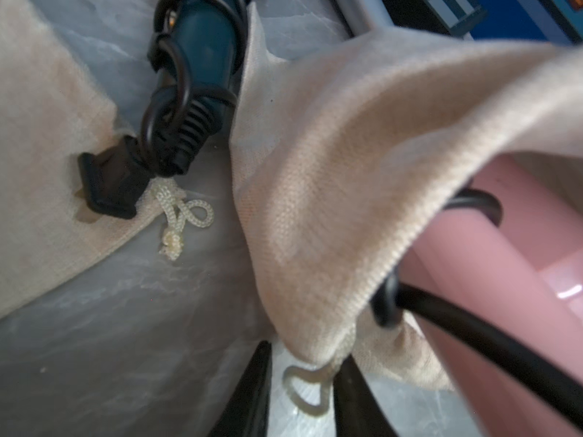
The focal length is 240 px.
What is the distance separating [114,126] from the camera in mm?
119

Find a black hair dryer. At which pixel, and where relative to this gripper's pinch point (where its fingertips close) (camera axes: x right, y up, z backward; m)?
(203,49), offset (-0.046, 0.124, -0.021)

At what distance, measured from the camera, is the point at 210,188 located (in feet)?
0.454

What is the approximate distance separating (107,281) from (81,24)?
0.136 m

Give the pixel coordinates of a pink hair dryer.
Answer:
(528,283)

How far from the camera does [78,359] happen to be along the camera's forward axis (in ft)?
0.323

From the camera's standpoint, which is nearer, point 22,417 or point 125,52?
point 22,417

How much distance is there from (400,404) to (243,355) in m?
0.096

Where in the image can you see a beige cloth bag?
[339,170]

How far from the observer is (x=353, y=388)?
67 mm

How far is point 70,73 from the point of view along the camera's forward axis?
11.9 centimetres

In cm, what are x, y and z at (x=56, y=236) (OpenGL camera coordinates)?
(-9.5, -0.7, -10.5)

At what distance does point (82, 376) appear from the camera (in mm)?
97

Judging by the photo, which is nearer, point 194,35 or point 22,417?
point 22,417

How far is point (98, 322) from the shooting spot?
10.4 cm

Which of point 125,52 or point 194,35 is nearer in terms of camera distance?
point 194,35

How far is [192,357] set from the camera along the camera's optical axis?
11.1 centimetres

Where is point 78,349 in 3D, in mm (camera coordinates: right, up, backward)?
(-82, -47, -99)

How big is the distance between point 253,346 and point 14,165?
12.5cm

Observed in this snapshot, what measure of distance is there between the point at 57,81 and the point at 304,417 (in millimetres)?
189
